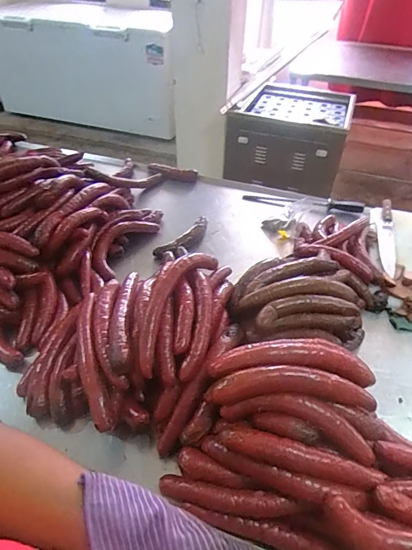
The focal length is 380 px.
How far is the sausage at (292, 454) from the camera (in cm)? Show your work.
Edge pixels: (219, 433), (378, 484)
Real size ≈ 26.9 cm
Size in pixels = √((378 - 219)² + (484 - 433)²) = 167 px
Distance = focal length × real size / size in pixels = 380 × 26.9 / 167 = 61.2 cm
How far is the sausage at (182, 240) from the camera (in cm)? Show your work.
Edge pixels: (155, 258), (207, 222)
Real size ≈ 19.9 cm
Size in pixels = √((207 - 155)² + (258 - 222)²) = 63 px
Distance = focal length × real size / size in pixels = 380 × 19.9 / 63 = 120.0 cm
